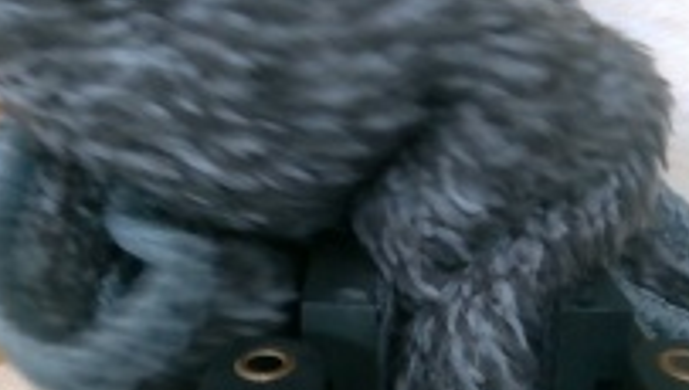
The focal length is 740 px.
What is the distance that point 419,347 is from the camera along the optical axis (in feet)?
0.256

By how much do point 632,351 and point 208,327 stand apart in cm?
4.5

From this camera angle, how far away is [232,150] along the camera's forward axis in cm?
7.5

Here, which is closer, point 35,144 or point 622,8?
point 35,144

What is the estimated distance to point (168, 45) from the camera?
0.073m

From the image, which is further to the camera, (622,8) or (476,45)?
(622,8)

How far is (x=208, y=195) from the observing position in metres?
0.078

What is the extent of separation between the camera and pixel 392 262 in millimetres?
80

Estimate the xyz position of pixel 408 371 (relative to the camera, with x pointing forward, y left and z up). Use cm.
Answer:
(7.8, -0.7, -1.9)

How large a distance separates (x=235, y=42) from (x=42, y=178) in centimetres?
3.0

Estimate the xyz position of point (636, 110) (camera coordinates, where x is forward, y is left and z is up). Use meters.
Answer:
(0.080, -0.032, 0.009)

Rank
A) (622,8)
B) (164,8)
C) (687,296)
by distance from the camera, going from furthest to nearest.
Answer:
1. (622,8)
2. (687,296)
3. (164,8)

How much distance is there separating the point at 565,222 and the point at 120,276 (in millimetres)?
51

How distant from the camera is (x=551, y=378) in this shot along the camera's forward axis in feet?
0.248

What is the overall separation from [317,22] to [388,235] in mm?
24

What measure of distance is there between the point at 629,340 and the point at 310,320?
0.107 feet

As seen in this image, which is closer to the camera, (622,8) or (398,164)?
(398,164)

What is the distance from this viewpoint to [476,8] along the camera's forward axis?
74mm

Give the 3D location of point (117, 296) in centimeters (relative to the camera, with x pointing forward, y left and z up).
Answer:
(8.6, 2.6, -1.2)

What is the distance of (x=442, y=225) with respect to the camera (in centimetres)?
7.7

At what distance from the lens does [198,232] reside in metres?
0.083

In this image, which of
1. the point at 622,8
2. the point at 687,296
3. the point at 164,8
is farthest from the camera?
the point at 622,8

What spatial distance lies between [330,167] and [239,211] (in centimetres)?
1.1
